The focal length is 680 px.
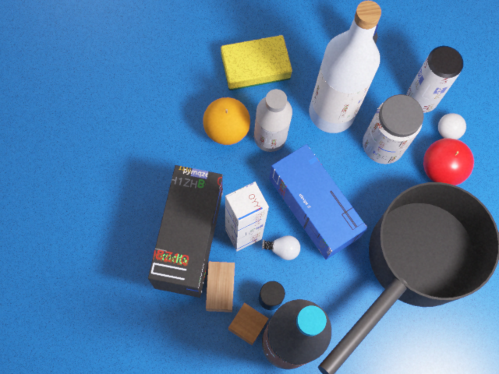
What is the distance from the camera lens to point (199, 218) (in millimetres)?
958

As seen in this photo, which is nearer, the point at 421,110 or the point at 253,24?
the point at 421,110

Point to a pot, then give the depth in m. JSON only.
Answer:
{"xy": [425, 254], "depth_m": 1.043}

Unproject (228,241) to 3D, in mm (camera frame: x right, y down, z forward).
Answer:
(-33, 84, 1043)

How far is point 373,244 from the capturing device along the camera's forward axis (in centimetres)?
100.4

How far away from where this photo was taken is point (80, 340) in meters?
0.993

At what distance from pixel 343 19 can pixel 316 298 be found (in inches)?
18.89

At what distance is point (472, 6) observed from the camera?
118.1 cm

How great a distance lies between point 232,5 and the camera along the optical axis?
1.167 meters

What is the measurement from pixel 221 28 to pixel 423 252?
498 millimetres

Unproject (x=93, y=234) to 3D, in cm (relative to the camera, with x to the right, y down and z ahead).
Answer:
(-23.9, 7.3, 104.0)

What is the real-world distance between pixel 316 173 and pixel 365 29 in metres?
0.248

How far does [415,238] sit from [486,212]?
120mm

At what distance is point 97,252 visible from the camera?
1.032 meters

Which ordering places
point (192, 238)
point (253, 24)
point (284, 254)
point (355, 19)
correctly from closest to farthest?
point (355, 19)
point (192, 238)
point (284, 254)
point (253, 24)

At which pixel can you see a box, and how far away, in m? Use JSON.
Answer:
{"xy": [245, 216], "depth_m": 0.865}

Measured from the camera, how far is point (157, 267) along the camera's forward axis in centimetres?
93.5

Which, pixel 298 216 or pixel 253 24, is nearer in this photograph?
pixel 298 216

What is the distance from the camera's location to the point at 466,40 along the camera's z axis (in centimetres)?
116.1
